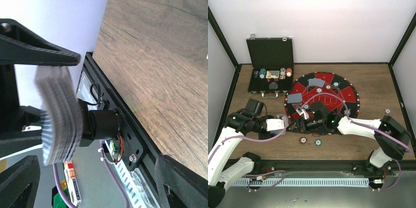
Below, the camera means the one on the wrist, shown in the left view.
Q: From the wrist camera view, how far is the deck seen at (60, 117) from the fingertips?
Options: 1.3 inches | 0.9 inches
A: 1.3 inches
